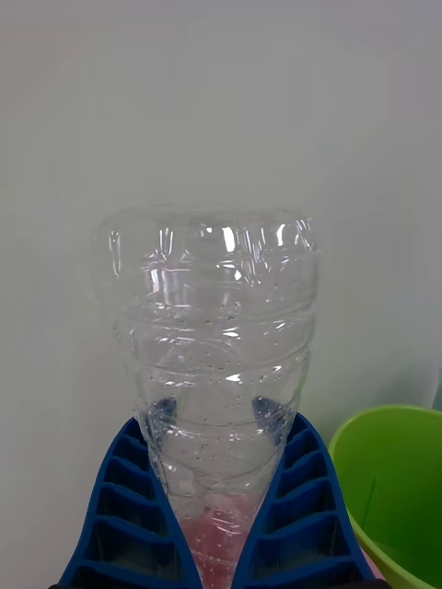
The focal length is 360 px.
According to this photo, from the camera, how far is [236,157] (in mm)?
276

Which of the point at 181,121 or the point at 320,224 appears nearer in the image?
the point at 181,121

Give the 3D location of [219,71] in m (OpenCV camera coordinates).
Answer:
(0.000, -0.158, 0.252)

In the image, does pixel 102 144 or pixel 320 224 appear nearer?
pixel 102 144

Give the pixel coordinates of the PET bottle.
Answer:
(216, 350)

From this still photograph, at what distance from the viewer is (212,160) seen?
0.880ft

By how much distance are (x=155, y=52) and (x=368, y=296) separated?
30.4cm

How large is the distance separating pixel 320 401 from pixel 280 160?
0.269 metres

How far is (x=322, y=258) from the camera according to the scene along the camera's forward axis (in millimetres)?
341

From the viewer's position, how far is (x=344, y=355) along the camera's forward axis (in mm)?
407

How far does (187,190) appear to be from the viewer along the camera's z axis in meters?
0.266

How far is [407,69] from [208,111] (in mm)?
203

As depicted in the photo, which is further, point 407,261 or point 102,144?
point 407,261

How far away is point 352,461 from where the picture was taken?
1.188 ft

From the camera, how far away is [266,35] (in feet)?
0.851

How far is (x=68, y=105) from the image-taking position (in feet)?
0.731

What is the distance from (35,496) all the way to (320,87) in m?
0.413

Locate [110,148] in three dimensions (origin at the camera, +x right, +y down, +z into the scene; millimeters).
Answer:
(-72, -97, 237)
